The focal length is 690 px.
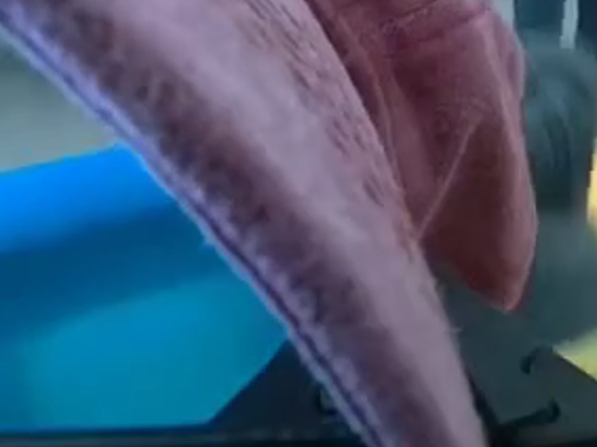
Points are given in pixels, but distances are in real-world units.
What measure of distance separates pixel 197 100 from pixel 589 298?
0.335 metres

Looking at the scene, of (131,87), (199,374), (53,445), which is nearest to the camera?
(53,445)

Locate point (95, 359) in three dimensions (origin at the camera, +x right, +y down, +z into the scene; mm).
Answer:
(-114, 77, 403)

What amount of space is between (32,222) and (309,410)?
0.432m

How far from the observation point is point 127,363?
401 mm

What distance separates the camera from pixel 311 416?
0.062 metres

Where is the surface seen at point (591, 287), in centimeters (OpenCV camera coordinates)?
(15.4, 3.4, 35.3)

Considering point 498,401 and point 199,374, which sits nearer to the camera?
point 498,401

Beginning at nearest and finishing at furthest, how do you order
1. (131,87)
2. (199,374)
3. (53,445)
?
(53,445) → (131,87) → (199,374)

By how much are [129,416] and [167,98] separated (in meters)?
0.341

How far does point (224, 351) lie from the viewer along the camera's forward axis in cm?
40.3

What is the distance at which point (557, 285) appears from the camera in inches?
13.91

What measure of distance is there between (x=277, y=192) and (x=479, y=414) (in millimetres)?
28

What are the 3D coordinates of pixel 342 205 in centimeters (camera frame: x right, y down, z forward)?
(0.4, -0.2, 6.5)

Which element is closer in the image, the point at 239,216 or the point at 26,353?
the point at 239,216

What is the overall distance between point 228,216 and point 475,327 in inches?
1.37

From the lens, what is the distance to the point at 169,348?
40.7 cm

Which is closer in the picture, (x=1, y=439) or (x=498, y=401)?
(x=1, y=439)

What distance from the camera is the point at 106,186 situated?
46.5 cm

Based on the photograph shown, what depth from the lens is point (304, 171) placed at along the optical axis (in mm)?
64

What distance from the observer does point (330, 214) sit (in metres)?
0.063

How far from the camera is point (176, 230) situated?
1.572 ft

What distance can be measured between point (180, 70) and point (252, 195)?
1.3 cm
